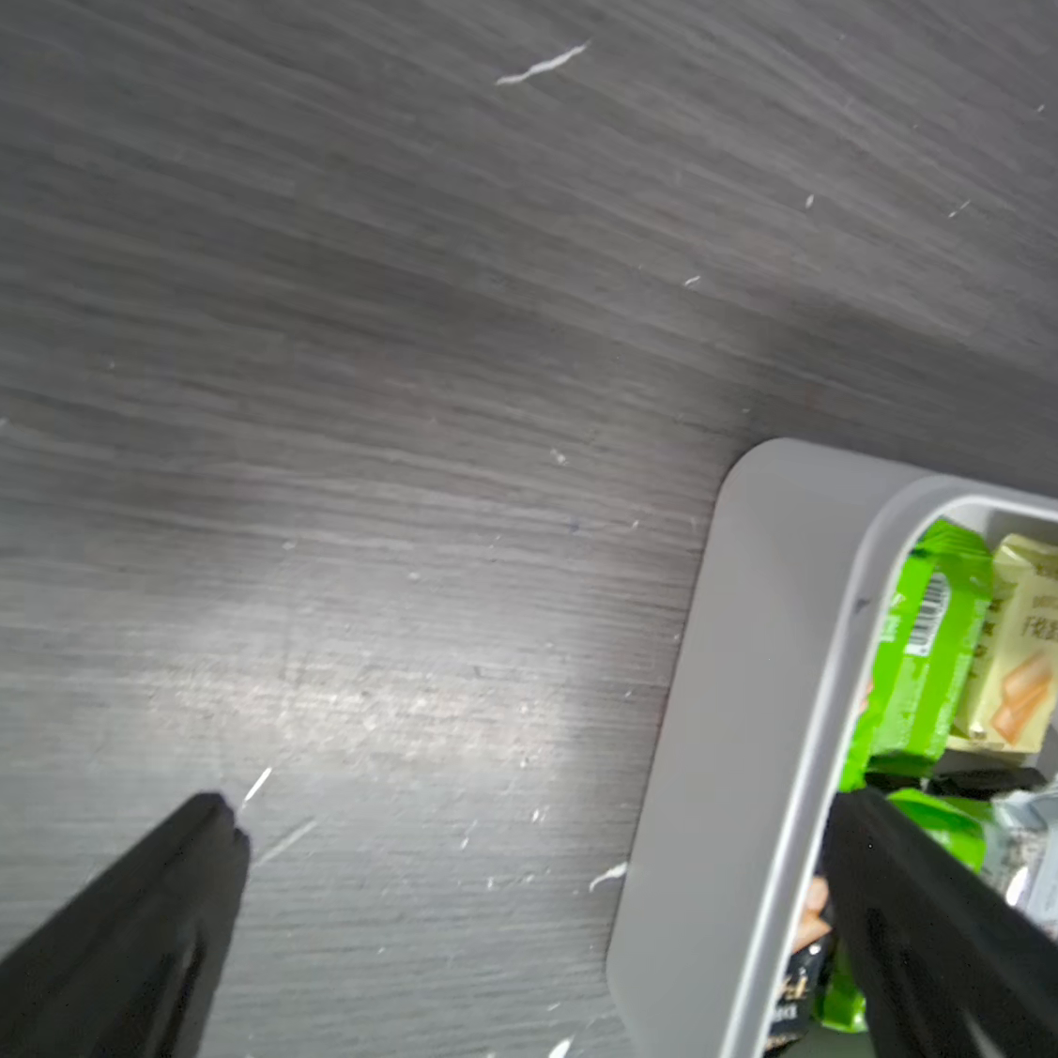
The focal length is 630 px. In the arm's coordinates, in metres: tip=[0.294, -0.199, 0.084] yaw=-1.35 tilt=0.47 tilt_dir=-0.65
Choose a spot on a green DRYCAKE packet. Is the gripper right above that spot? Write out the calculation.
Green DRYCAKE packet: pixel (834, 1004)
Where the gripper would land: (412, 645)
Error right in the picture ≈ 0.123 m
Error up in the picture ≈ -0.121 m
Picture right, in the arm's axes = (cos(yaw), sin(yaw)) = (cos(-1.35), sin(-1.35)) = (0.219, -0.976)
Picture up, in the arm's axes = (-sin(yaw), cos(yaw)) = (0.976, 0.219)
Move = error right × picture right + error up × picture up = 0.123 × (0.219, -0.976) + (-0.121) × (0.976, 0.219) = (-0.091, -0.147) m
Target = tip + move = (0.294, -0.199) + (-0.091, -0.147) = (0.203, -0.346) m
Distance to move = √((-0.091)² + (-0.147)²) = 0.173 m
Lined up (within 0.02 m)? 0.173 ≥ 0.02, so no
